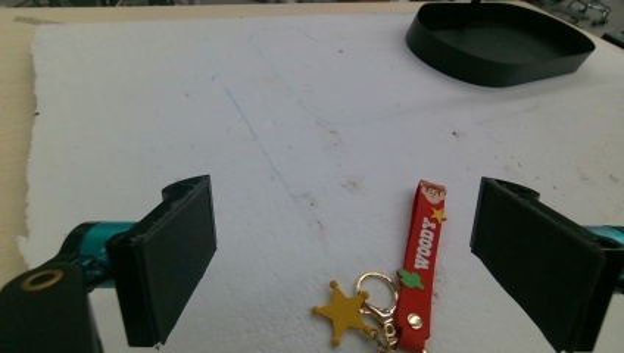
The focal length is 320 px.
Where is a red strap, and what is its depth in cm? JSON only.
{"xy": [412, 314], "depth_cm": 15.8}
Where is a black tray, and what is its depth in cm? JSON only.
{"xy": [496, 44], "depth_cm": 45.8}
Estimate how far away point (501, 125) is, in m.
0.31
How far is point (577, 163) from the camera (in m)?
0.29
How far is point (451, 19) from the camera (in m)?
0.46
